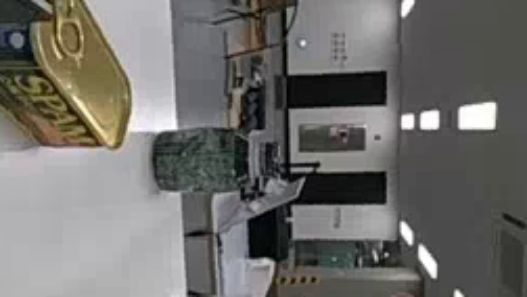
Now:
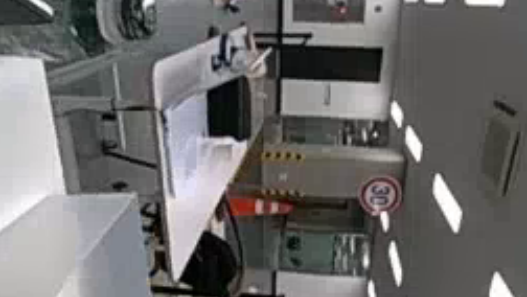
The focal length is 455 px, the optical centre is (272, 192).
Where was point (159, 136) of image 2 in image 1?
[215, 258]
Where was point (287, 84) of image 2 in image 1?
[298, 210]
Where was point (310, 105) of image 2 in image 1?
[321, 229]
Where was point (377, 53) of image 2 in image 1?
[381, 177]
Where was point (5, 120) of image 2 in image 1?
[163, 239]
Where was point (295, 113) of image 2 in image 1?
[307, 238]
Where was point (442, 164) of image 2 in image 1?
[459, 280]
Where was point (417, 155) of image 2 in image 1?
[432, 273]
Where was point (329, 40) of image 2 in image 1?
[334, 167]
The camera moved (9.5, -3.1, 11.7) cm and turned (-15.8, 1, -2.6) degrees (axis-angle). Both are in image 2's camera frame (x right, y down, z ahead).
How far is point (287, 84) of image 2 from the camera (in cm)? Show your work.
In image 1: (298, 210)
Lens distortion: small
Corrected for the turn = (298, 210) rotated by (15.8, -1, 2.6) degrees = (293, 84)
Disparity in x = 293 - 287 = 6 px, too small to triangulate
Depth by eye: about 937.3 cm
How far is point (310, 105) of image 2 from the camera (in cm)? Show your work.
In image 1: (321, 229)
Lens distortion: small
Corrected for the turn = (321, 229) rotated by (15.8, -1, 2.6) degrees = (315, 104)
Disparity in x = 315 - 310 = 5 px, too small to triangulate
Depth by eye: about 954.0 cm
